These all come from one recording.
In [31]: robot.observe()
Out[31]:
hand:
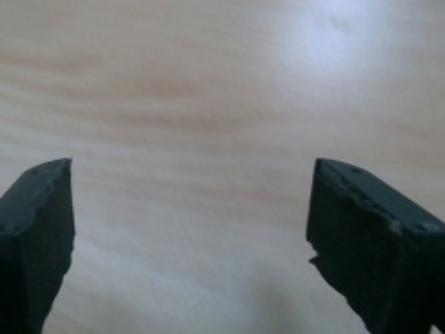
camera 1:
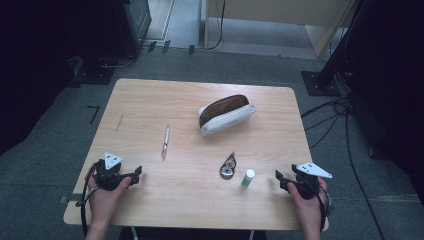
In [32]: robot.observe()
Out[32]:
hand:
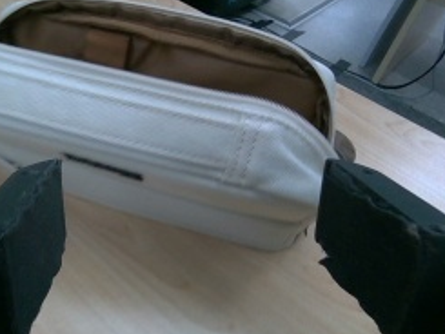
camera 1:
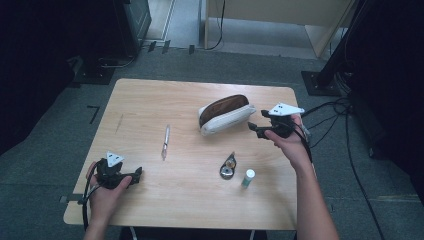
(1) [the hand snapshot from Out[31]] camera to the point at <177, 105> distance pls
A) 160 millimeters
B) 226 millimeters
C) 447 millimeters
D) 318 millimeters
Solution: A
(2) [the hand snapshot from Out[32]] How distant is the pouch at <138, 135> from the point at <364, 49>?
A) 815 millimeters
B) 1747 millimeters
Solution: B
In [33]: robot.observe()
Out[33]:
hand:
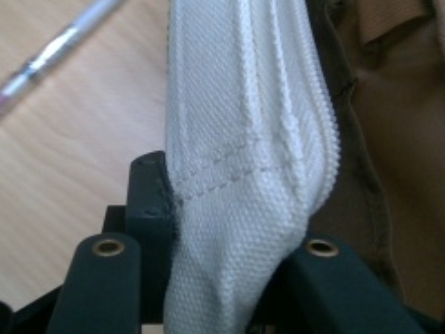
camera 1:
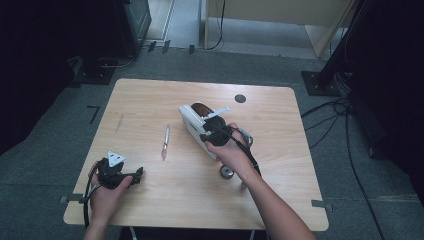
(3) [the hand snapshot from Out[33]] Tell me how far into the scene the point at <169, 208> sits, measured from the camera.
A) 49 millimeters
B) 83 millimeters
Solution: B
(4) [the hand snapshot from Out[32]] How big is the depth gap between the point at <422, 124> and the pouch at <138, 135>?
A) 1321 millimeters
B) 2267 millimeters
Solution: A
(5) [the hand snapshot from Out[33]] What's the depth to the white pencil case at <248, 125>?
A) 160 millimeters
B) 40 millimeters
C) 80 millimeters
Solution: C
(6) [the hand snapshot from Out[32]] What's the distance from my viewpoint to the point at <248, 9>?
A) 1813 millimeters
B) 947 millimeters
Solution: A
